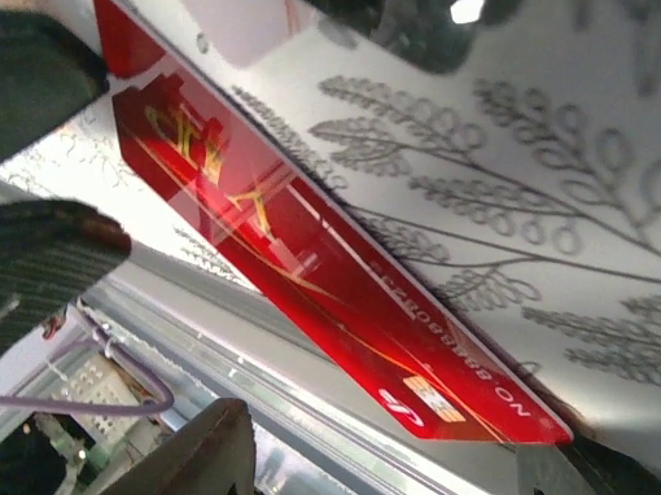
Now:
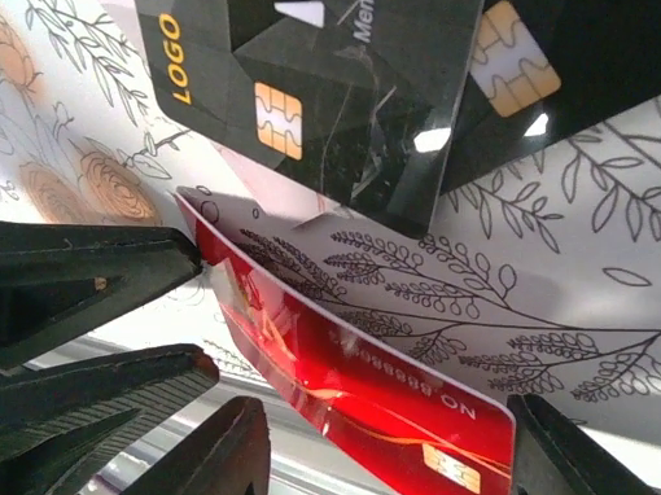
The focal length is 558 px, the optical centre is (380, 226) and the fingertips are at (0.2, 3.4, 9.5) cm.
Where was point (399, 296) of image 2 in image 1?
[432, 200]
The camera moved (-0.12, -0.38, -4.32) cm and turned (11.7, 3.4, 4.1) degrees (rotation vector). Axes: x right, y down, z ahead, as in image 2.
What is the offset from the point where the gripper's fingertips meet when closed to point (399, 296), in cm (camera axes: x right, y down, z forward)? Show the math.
Same point in image 1: (432, 200)
Lens distortion: small
Without the rotation = (432, 200) rotated by (-11.7, -3.4, -4.1) degrees = (401, 312)
Disparity in y = 312 - 296 = 16 px
Pixels from centre = 312 - 226 = 86 px
Depth = (focal length × move down - pixels from centre × move ahead) / disparity = (558 × (-0.38) - 86 × (-4.32)) / 16 = (-212.04 - (-371.52)) / 16 = 159.48 / 16 = 10.0 cm
Right of the camera = (x - centre x) × depth / focal length = (399 - 380) × 10.0 / 558 = 0.3 cm
Down from the camera = (y - centre y) × depth / focal length = (296 - 226) × 10.0 / 558 = 1.3 cm
From the fingertips = (right, down, depth) - fingertips = (0.3, 1.3, 10.0) - (0.2, 3.4, 9.5) = (0.1, -2.1, 0.5) cm
Would closing now pinch that exact spot? maybe
